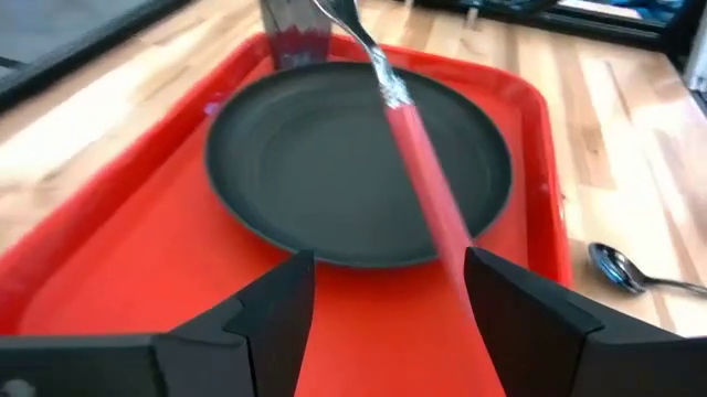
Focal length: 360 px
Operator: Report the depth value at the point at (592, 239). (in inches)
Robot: Close to 11.7 inches.
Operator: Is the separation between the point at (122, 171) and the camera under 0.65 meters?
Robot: Yes.
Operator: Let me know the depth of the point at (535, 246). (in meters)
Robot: Estimated at 0.277 meters.
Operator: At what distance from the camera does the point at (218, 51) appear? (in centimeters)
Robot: 44.6 centimeters.
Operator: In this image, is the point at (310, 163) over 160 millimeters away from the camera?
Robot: Yes.
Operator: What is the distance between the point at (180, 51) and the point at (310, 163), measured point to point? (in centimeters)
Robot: Approximately 26.2 centimeters.
